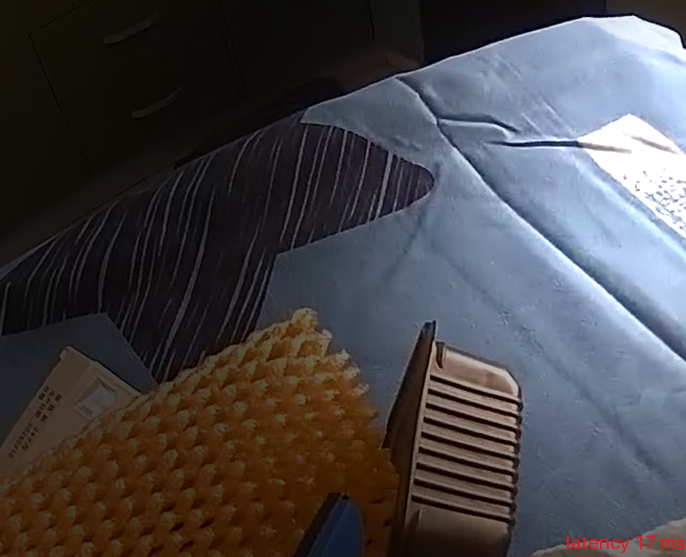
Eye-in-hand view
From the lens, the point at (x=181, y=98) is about 66.0 inches away.
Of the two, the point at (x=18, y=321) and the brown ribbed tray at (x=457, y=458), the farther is the point at (x=18, y=321).
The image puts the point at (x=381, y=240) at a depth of 10.9 inches.
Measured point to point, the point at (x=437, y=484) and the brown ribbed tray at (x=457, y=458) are 0.3 inches apart.
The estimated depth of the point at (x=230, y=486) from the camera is 6.1 inches.
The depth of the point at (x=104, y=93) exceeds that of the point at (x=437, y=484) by 56.2 inches.
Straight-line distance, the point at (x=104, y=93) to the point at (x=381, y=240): 59.4 inches.
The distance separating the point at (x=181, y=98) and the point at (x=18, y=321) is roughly 59.4 inches.
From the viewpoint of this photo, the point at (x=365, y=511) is 6.1 inches away.
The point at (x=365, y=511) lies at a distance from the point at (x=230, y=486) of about 1.3 inches.
